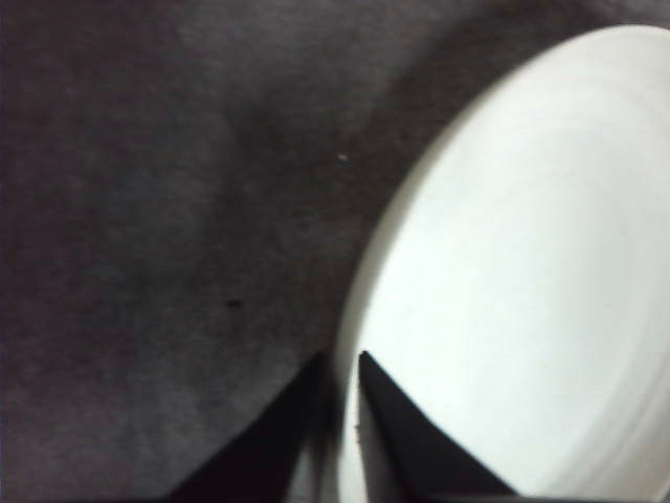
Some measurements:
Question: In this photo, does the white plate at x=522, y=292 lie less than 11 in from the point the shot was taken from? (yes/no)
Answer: yes

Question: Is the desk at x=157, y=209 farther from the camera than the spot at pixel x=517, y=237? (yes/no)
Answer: no

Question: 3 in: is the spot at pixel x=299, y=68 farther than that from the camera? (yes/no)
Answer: yes

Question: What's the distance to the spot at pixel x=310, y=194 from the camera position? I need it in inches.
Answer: about 5.0 in

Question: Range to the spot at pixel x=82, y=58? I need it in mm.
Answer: about 98 mm

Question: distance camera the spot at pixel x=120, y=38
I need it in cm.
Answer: about 10.0 cm

